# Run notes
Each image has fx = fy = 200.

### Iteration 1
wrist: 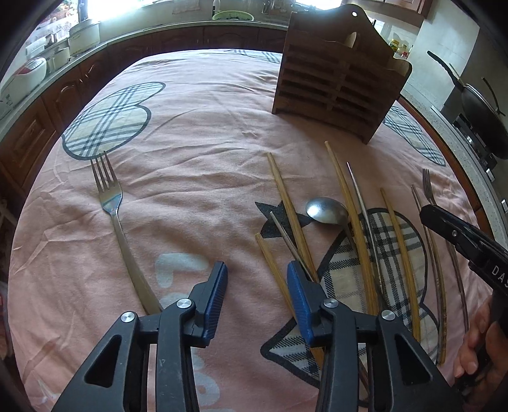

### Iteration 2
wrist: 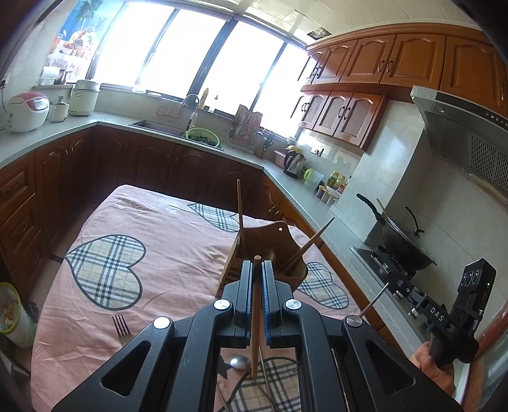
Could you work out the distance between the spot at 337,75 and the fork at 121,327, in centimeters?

178.7 centimeters.

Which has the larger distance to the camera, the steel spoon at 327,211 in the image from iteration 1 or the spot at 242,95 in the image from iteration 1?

The spot at 242,95 in the image from iteration 1.

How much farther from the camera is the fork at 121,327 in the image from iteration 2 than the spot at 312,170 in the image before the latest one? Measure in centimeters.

4.0 centimeters.

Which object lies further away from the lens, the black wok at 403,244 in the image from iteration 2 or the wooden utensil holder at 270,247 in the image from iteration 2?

The black wok.

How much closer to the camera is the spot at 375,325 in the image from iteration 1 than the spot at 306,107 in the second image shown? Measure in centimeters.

159.9 centimeters.

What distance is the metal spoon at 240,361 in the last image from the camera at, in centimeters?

26.8 centimeters.

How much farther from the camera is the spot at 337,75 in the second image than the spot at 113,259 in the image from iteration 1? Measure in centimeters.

101.6 centimeters.

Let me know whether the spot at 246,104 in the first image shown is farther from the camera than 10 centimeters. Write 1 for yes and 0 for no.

1

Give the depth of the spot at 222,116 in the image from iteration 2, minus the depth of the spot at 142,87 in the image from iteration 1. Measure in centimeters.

151.3 centimeters.

